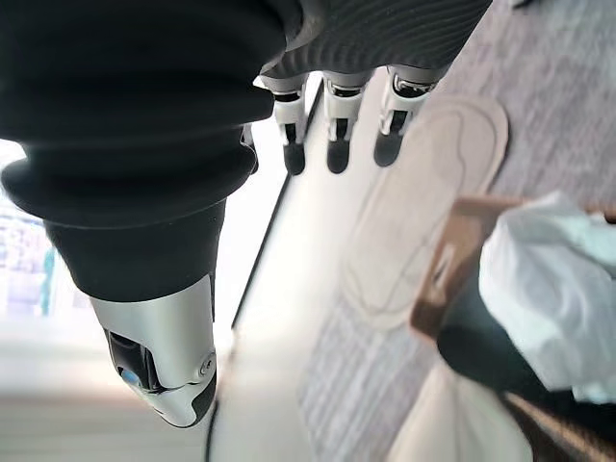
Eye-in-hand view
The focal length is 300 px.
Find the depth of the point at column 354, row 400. Roughly 39.0 inches.
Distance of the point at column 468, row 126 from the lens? It's roughly 32.1 inches from the lens.
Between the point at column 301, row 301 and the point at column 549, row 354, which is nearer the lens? The point at column 549, row 354, by the look of it.
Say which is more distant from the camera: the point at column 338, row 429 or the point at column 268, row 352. the point at column 268, row 352
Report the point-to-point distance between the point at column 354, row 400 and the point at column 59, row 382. My estimate is 83.5 inches.
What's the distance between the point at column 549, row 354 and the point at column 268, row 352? It's about 59.7 inches.
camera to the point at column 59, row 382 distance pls About 79.9 inches from the camera.
